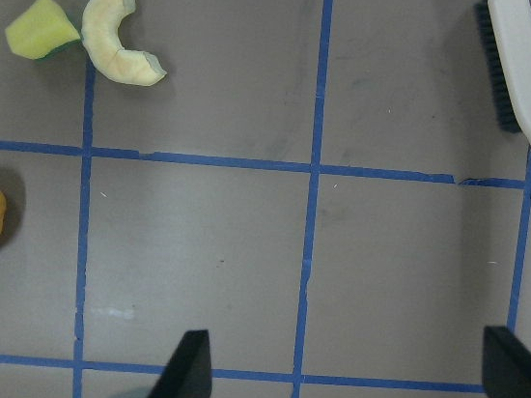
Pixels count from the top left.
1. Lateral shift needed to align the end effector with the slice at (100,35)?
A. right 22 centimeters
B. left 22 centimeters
B
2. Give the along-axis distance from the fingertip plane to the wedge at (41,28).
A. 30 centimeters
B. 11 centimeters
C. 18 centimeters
A
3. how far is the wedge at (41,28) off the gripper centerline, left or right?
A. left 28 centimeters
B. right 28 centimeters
A
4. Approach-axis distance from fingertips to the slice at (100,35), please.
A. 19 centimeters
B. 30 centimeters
B
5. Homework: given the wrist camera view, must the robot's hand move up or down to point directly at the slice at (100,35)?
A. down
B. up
B
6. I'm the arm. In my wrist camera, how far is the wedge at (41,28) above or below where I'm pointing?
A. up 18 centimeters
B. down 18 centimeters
A
